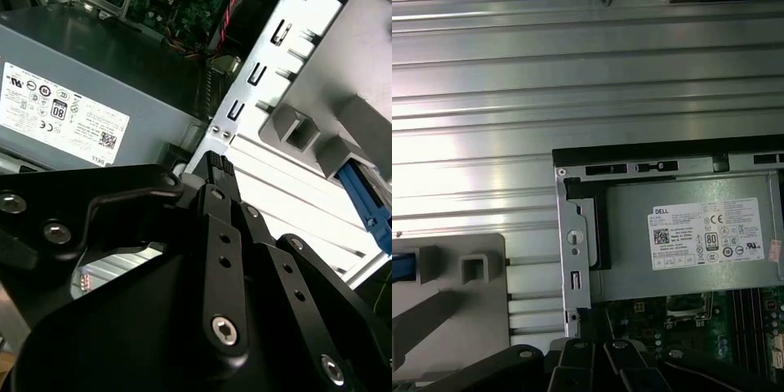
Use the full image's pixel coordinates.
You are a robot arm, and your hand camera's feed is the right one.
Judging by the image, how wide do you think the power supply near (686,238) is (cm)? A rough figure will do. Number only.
8
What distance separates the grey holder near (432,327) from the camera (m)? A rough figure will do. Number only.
0.31
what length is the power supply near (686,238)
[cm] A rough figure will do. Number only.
12
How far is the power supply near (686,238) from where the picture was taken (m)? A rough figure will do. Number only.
0.22
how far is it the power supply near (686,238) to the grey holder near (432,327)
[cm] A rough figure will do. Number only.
25
